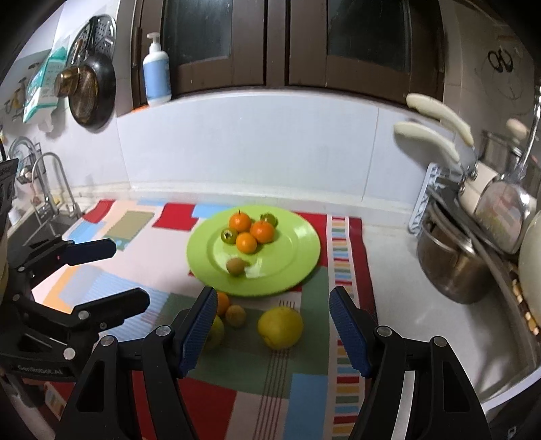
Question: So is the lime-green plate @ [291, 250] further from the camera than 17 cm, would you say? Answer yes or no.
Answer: Yes

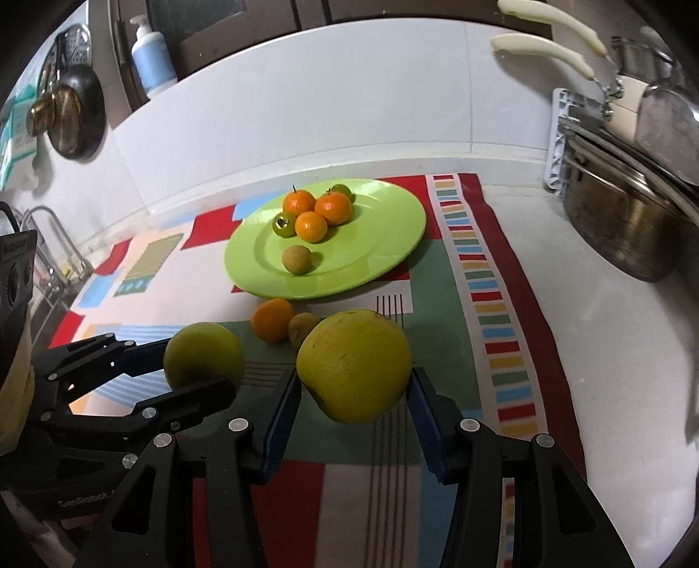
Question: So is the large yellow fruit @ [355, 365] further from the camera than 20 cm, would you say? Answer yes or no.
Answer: No

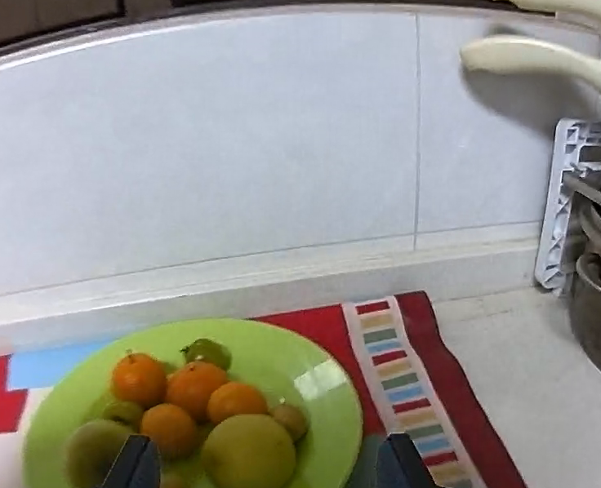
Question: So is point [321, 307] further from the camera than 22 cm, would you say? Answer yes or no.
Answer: Yes

